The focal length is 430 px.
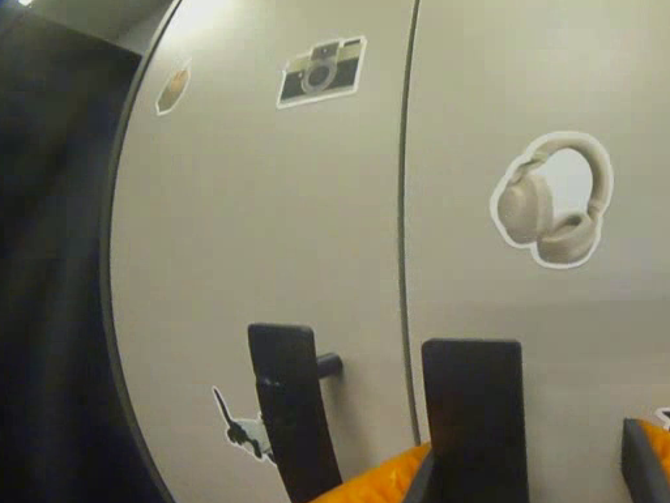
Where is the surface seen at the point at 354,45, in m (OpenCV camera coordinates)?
(-0.001, -0.115, 0.190)

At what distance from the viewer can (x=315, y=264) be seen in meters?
0.189

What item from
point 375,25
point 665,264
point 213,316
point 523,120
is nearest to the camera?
point 665,264

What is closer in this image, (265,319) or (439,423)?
(439,423)

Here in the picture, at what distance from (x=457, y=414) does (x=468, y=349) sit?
0.025 meters

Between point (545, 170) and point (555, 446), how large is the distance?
0.121m

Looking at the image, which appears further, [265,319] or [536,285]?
[265,319]

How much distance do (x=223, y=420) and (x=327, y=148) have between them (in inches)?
7.09

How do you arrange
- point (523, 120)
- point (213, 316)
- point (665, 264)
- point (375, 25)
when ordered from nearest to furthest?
point (665, 264)
point (523, 120)
point (375, 25)
point (213, 316)

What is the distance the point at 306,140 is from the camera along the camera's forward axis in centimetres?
19.7

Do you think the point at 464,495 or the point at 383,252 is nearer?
the point at 464,495

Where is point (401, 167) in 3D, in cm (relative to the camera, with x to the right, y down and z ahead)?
(2.6, -3.9, 16.9)

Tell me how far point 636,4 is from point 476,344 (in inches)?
6.79

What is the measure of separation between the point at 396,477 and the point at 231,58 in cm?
26.9

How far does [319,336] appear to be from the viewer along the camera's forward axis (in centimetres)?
18.7

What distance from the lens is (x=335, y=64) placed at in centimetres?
19.4

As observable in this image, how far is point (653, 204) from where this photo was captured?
0.364 ft

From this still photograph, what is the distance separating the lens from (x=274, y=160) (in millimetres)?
207

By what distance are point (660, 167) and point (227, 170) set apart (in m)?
0.210

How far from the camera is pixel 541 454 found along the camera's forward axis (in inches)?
5.11

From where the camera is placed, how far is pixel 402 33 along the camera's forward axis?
17.5 cm

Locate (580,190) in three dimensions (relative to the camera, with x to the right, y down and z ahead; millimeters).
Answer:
(85, -26, 127)

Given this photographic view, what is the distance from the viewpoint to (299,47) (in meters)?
0.211
